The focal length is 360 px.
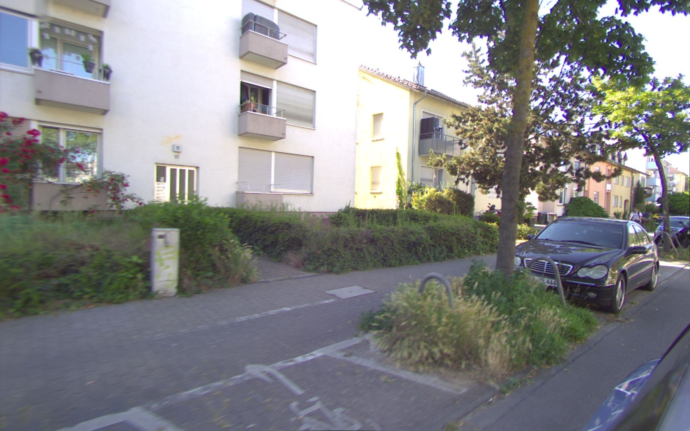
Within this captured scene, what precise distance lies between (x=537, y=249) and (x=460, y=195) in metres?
12.5

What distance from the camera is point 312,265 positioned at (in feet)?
24.1

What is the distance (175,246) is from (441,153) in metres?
14.8

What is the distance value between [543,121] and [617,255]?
12.4 m

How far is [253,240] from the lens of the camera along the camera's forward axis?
949 cm

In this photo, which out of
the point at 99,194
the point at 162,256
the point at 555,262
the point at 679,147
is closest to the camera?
the point at 162,256

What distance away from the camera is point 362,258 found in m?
7.90

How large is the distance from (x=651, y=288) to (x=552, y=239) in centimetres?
267

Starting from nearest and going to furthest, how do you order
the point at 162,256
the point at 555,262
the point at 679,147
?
the point at 162,256 → the point at 555,262 → the point at 679,147

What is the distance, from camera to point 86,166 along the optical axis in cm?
1099

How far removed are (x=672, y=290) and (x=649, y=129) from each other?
8.56 metres

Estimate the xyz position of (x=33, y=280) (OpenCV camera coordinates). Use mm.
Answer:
(-3812, 826, 4429)

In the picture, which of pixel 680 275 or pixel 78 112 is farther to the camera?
pixel 78 112

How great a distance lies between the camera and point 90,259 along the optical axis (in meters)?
4.85

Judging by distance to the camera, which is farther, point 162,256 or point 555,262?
point 555,262

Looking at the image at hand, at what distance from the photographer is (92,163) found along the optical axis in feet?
36.4

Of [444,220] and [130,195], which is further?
[130,195]

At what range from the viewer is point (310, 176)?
52.3ft

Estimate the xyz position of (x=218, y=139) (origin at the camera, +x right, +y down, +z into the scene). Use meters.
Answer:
(-4.47, -2.55, 13.09)

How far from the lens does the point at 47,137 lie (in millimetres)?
9168

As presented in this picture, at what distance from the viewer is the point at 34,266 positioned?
4.71 meters

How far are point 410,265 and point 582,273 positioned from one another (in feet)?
11.7

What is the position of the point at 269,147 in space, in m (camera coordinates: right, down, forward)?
(-2.87, -2.48, 14.44)
